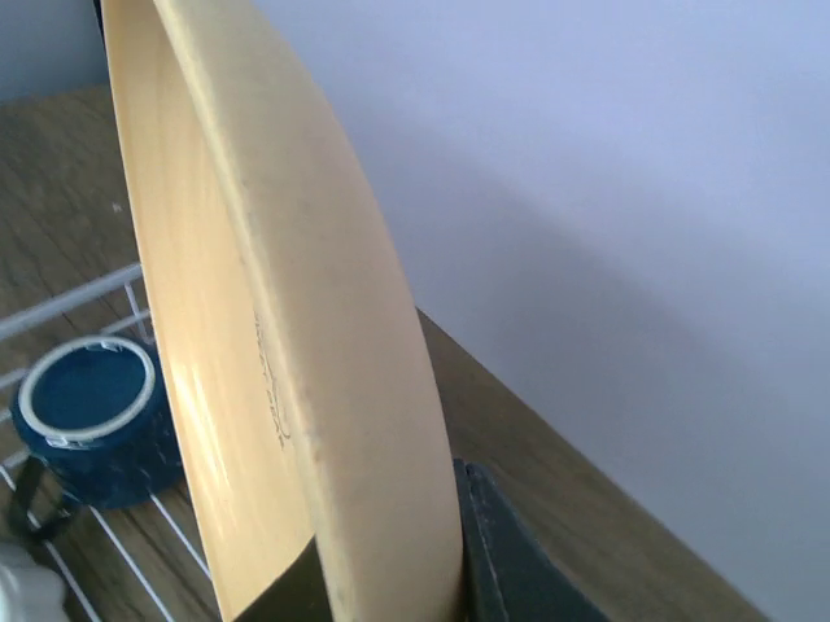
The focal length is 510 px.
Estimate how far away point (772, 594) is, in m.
0.398
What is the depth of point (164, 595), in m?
0.325
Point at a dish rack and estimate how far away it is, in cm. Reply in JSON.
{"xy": [125, 279], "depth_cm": 33.9}
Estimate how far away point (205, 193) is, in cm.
15.9
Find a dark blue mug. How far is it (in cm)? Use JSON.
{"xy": [91, 408], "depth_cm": 29.0}
